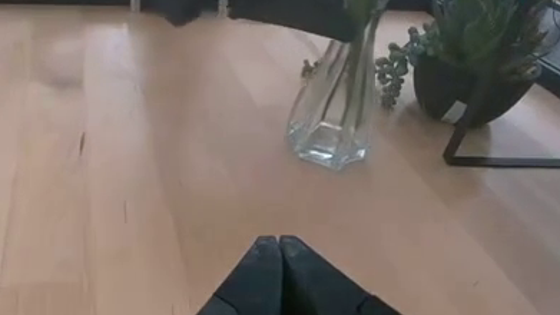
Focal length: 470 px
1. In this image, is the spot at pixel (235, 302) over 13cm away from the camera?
no
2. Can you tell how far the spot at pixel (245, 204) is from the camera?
30.2cm
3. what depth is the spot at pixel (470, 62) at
37.9cm
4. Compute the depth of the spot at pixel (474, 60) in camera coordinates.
37.7cm
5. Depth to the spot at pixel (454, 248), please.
30.1cm
